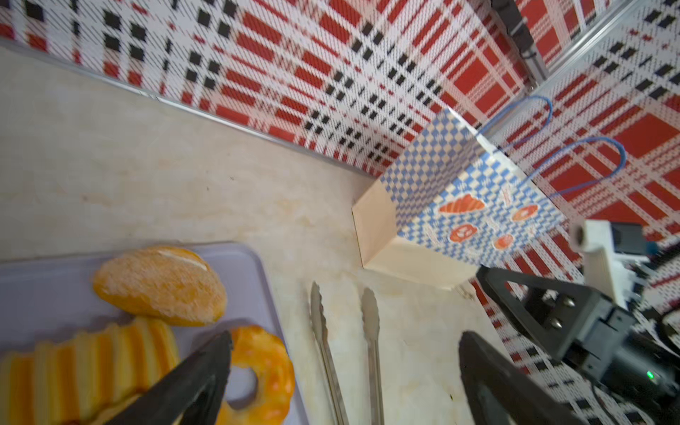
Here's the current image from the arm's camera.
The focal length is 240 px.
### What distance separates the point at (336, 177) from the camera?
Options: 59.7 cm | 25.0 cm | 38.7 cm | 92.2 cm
59.7 cm

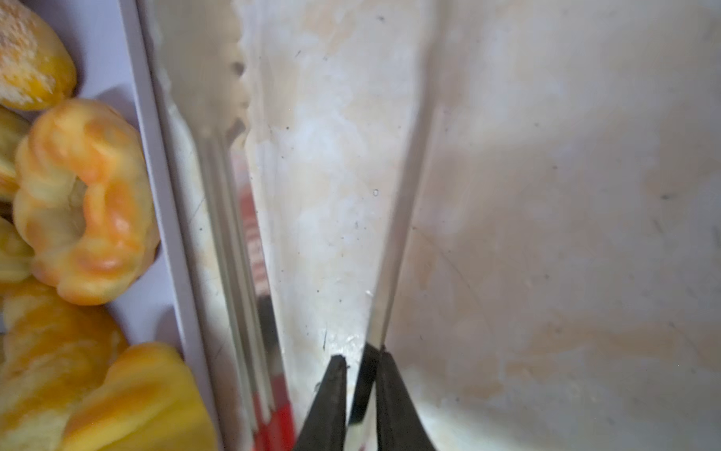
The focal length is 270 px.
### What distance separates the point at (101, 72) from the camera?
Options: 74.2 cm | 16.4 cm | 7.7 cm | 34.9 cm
16.4 cm

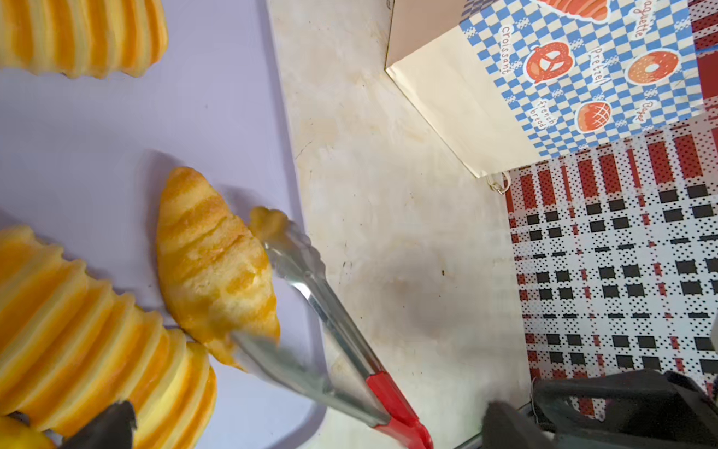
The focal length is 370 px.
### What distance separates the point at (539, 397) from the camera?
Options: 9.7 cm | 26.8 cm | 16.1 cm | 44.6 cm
26.8 cm

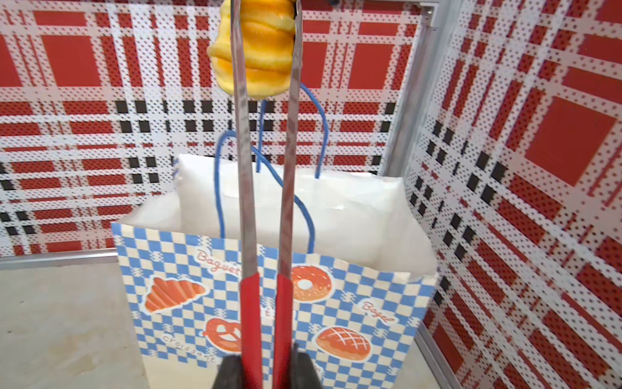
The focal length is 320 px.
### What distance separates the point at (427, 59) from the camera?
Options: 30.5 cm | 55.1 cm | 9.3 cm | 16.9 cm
55.1 cm

